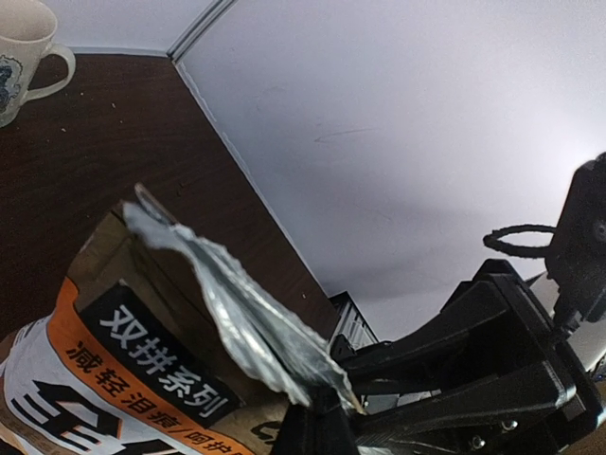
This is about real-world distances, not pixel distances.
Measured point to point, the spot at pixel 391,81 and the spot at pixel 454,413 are 23 in apart.
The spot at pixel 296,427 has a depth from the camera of 3 in.
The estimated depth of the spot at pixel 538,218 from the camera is 21 in.
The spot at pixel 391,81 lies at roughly 21 in from the camera.
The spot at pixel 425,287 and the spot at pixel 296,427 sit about 26 in from each other.
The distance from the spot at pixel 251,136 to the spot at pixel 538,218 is 25 in.
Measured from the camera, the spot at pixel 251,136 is 26 in away.
